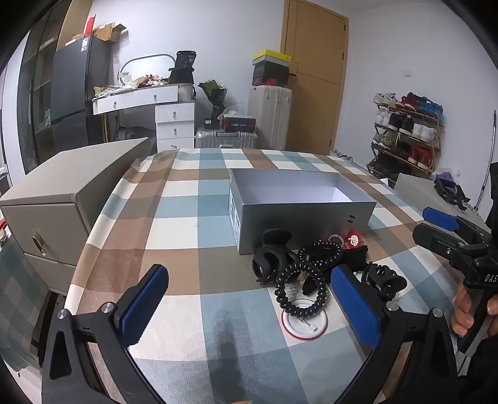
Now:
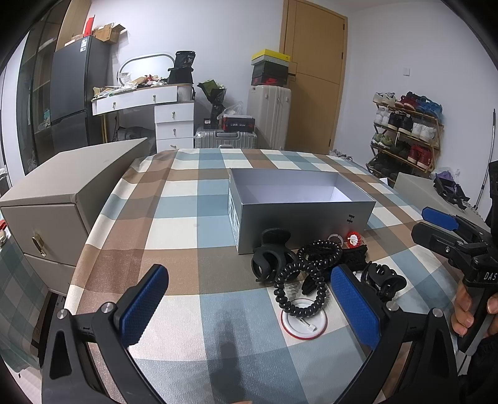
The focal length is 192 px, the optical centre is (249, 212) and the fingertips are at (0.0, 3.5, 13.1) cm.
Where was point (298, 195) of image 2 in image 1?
[299, 196]
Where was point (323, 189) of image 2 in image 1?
[323, 189]
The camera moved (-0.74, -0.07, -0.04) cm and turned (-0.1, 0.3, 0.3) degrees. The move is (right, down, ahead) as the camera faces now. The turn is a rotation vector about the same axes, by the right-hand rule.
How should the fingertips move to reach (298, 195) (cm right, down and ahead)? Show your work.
Same point in image 1: (299, 196)
Lens distortion: small
Without the rotation = (299, 196) rotated by (0.1, -0.3, -0.3) degrees = (298, 195)
Shift in x = 298 - 298 = 0 px, too small to triangulate
Estimated depth ≈ 30.2 cm
Right of the camera ≈ 8.0 cm
Down from the camera ≈ -2.7 cm
Offset = (right, down, depth) - fingertips = (8.0, -2.7, 30.2) - (0.0, 3.5, 13.1) = (8.0, -6.2, 17.1) cm
Between the fingers? no
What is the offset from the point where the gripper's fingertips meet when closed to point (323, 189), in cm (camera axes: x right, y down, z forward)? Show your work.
Same point in image 1: (323, 189)
Lens distortion: small
Without the rotation = (323, 189) rotated by (0.1, -0.3, -0.3) degrees = (322, 188)
Shift in x = 322 - 323 = -1 px, too small to triangulate
Estimated depth ≈ 30.5 cm
Right of the camera ≈ 12.4 cm
Down from the camera ≈ -3.9 cm
Offset = (right, down, depth) - fingertips = (12.4, -3.9, 30.5) - (0.0, 3.5, 13.1) = (12.4, -7.4, 17.4) cm
Between the fingers? no
